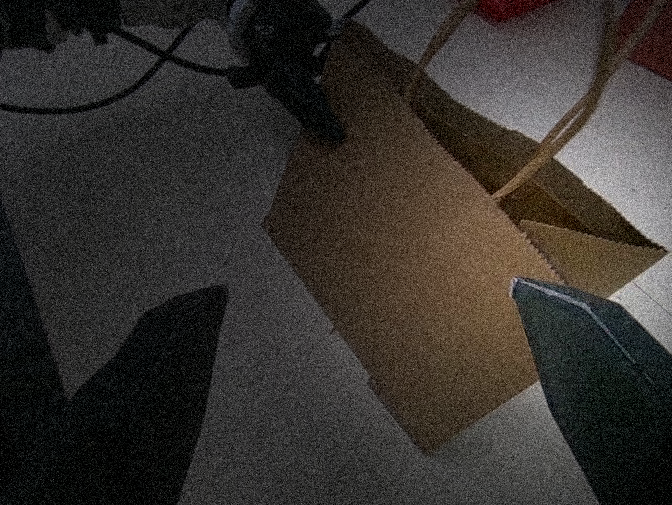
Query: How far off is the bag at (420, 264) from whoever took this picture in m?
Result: Around 0.215 m
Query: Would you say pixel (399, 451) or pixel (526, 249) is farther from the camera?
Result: Pixel (399, 451)
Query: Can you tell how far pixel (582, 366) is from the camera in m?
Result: Around 0.074 m
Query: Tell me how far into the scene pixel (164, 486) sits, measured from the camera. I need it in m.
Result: Around 0.066 m
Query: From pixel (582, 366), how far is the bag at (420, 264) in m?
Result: Around 0.141 m
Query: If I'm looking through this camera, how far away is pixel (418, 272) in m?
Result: Around 0.217 m
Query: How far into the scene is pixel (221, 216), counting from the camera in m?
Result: Around 0.330 m
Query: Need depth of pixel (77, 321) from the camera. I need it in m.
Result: Around 0.279 m
